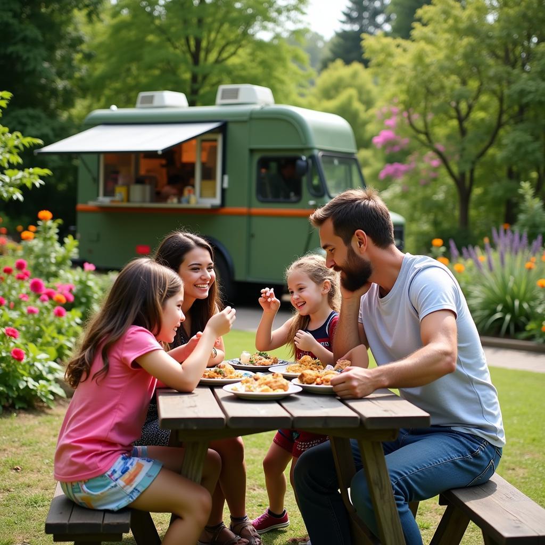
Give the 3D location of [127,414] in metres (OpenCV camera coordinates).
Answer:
(-0.54, 0.53, 2.87)

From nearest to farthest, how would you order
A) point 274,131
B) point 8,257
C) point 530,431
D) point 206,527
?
point 206,527
point 530,431
point 8,257
point 274,131

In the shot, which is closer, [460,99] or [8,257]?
[8,257]

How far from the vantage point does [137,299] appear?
9.82 feet

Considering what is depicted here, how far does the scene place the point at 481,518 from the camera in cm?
263

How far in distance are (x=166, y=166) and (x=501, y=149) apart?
27.5ft

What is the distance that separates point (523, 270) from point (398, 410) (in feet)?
27.9

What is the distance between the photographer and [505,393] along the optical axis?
6922mm

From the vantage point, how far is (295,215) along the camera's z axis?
1180 centimetres

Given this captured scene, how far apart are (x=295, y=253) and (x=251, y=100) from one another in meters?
2.64

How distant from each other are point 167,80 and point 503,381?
1347cm

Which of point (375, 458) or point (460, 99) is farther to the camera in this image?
point (460, 99)

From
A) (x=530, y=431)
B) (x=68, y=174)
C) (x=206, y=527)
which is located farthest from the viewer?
(x=68, y=174)

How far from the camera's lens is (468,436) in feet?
9.75

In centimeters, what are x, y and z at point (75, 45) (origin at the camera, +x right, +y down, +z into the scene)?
(-543, -627, 2111)

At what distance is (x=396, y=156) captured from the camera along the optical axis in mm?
30109

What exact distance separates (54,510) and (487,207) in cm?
1804

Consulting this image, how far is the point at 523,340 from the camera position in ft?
32.7

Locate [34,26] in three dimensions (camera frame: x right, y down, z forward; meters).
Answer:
(-6.29, -6.51, 20.23)

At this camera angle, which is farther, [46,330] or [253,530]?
[46,330]

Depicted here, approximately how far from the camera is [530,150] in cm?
1585

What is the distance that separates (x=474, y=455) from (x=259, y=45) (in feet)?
56.4

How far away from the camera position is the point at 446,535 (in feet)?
10.0
